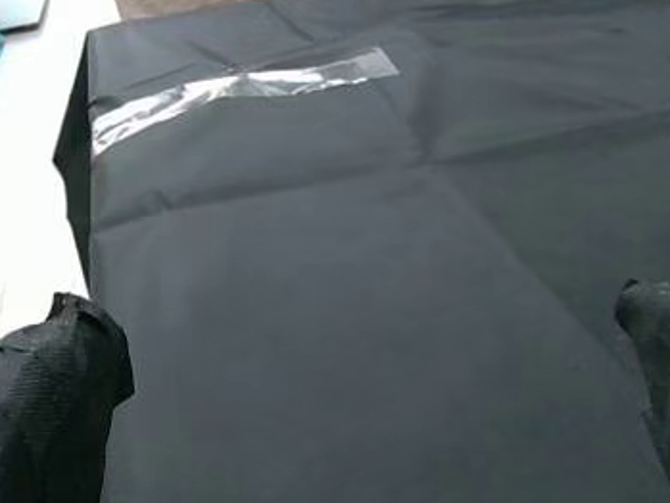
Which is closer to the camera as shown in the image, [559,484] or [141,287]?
[559,484]

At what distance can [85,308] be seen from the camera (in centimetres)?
9.5

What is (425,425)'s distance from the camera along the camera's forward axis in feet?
0.684

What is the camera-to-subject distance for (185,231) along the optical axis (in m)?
0.309

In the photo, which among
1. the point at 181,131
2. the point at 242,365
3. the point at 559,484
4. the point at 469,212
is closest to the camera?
the point at 559,484

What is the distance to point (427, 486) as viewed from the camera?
19.0 cm

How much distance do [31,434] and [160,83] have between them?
1.368ft

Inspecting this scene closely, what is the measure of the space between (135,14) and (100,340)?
38.25 inches

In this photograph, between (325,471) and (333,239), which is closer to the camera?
(325,471)

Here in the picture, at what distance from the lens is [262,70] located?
0.464 metres

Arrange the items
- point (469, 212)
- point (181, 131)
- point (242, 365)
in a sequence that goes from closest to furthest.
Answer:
1. point (242, 365)
2. point (469, 212)
3. point (181, 131)

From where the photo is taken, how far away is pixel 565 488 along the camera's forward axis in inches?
7.30

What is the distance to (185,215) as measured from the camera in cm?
32.0

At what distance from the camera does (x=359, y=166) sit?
0.342 metres

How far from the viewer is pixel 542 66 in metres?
0.423

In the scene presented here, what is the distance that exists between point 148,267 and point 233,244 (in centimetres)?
3.2

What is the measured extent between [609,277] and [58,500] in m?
0.211

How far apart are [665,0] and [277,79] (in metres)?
0.255

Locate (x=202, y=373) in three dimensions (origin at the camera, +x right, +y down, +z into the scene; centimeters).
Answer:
(-3.9, 3.7, 23.5)

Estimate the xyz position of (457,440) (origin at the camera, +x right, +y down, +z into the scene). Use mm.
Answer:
(32, 49, 202)

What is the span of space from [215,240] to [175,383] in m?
0.081

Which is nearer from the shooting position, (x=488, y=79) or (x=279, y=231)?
(x=279, y=231)

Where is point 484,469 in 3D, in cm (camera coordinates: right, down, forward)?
(3.7, 5.4, 19.3)
